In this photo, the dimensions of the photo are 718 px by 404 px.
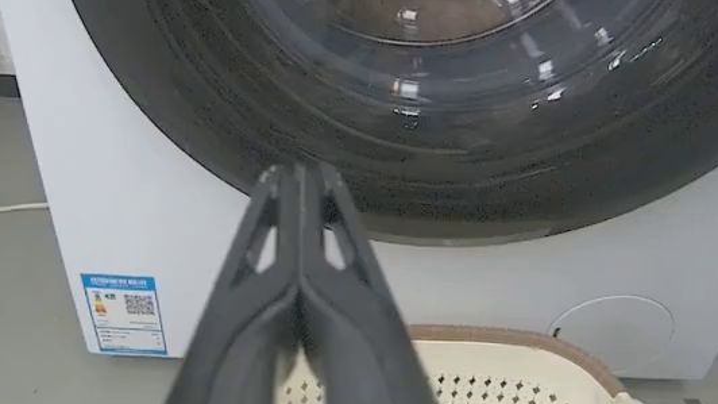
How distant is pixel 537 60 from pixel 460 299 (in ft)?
0.756

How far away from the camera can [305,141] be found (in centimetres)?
46.2

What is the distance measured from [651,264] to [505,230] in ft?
0.563

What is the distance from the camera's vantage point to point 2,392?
654mm

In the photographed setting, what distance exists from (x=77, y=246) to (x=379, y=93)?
0.300 meters

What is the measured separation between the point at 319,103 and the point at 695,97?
0.245 m

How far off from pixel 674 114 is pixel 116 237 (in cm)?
44.0

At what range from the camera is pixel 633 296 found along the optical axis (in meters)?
0.605

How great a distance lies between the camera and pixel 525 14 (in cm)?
47.3

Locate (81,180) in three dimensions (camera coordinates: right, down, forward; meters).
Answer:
(-0.227, -0.017, 0.522)

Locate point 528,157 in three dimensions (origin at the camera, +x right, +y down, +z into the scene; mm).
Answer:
(114, -31, 457)

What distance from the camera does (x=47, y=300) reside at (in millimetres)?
747

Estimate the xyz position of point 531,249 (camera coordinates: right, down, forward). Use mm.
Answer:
(143, 39, 569)

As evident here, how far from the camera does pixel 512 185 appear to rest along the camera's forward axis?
1.534 feet

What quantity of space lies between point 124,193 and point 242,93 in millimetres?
156

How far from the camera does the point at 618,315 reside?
24.44 inches

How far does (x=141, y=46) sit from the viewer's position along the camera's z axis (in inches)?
16.37

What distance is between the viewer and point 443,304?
610 millimetres
